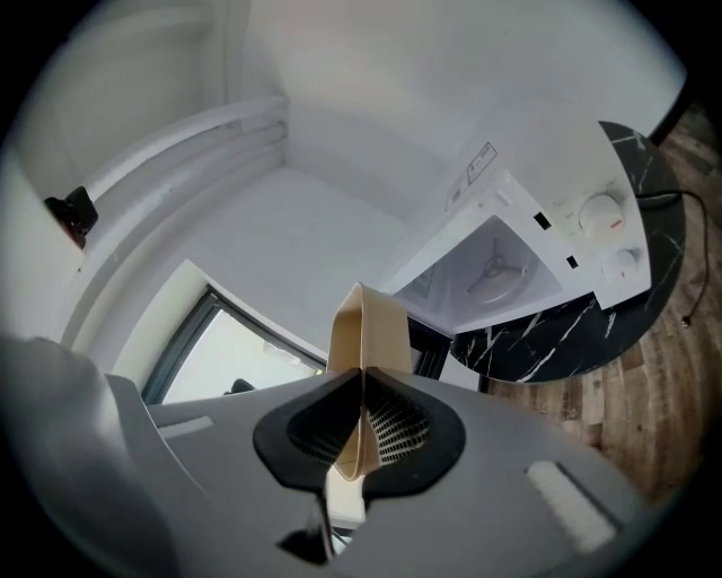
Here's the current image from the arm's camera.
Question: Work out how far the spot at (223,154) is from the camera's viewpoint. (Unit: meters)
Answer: The depth is 0.648 m.

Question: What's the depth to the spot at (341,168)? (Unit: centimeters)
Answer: Roughly 101.7 cm.

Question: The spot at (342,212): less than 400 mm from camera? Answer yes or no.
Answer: no

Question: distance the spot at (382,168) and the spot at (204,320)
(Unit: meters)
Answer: The distance is about 1.332 m.

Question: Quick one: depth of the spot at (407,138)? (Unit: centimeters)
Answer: About 72.9 cm.

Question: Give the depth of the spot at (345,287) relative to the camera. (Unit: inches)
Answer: Roughly 31.6 in.

